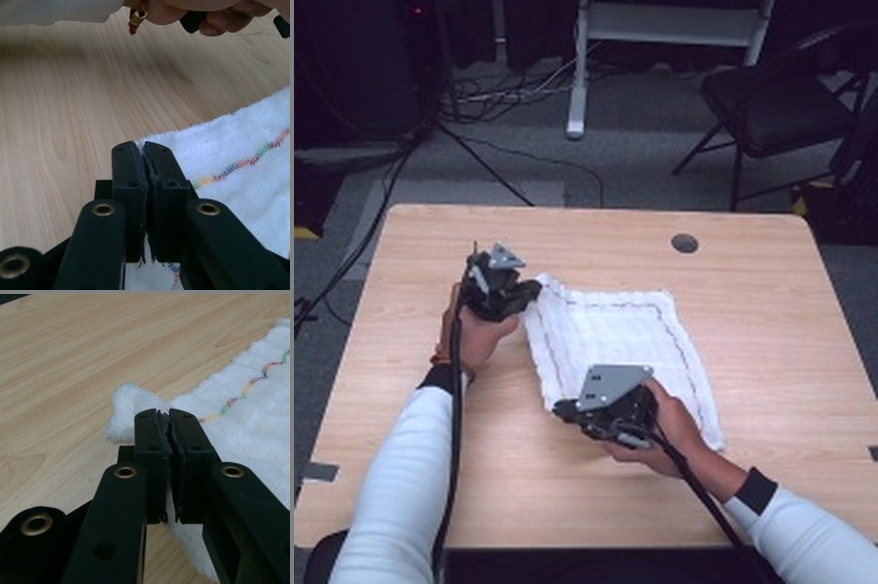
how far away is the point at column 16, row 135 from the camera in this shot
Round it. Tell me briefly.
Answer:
It's 18 centimeters away.
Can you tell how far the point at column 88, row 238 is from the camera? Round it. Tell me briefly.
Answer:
Its depth is about 6 centimeters.
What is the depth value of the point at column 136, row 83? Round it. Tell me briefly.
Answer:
Approximately 24 centimeters.
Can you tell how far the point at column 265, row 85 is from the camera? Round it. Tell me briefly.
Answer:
Around 28 centimeters.
